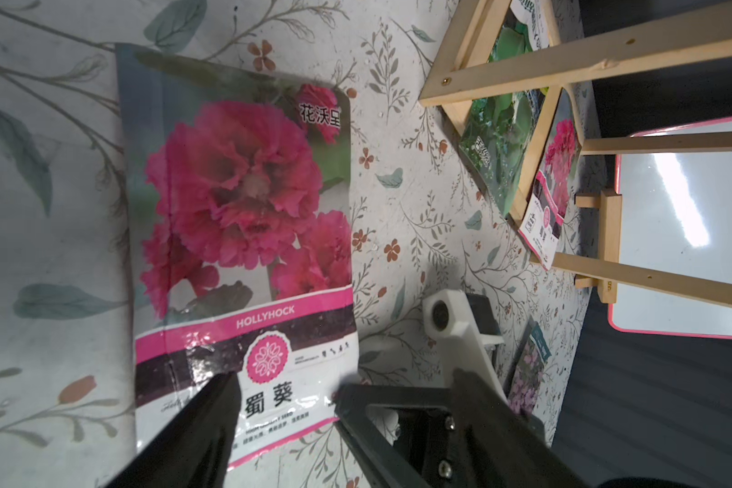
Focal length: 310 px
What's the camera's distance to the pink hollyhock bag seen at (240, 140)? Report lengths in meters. Approx. 0.138 m.
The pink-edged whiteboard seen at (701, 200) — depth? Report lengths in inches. Approx. 16.9 in.
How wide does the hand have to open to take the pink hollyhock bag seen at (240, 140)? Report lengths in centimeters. Approx. 10.8 cm.
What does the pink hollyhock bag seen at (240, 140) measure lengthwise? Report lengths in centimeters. Approx. 17.7 cm.
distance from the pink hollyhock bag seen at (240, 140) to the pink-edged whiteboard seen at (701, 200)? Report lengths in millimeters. Approx. 622 mm.
